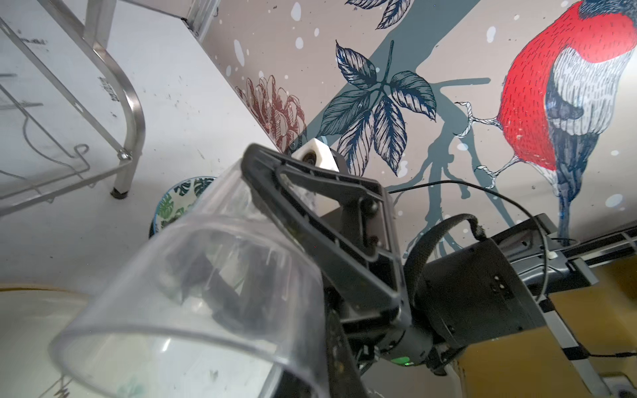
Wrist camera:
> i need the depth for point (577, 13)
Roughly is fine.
14 in.
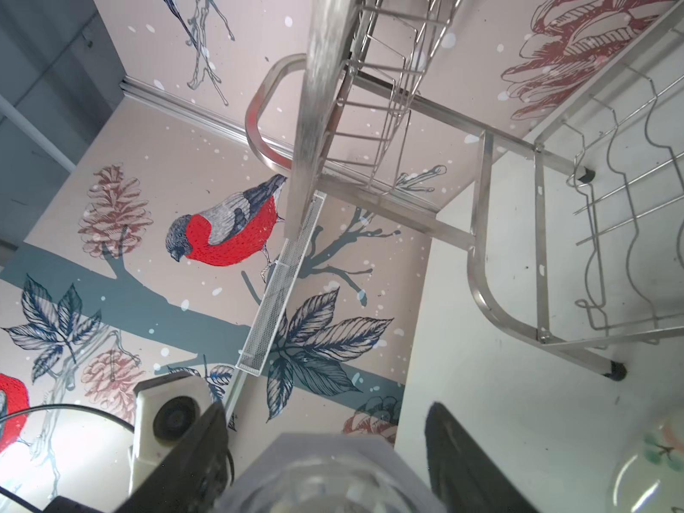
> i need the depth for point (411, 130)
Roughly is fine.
26 in.
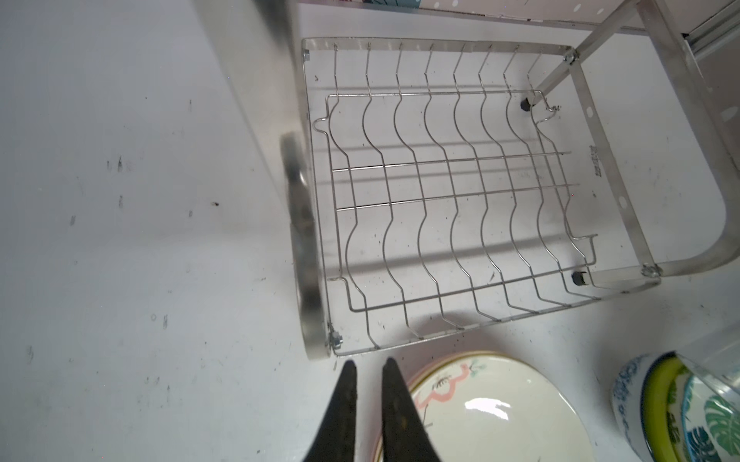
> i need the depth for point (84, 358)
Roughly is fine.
9 in.
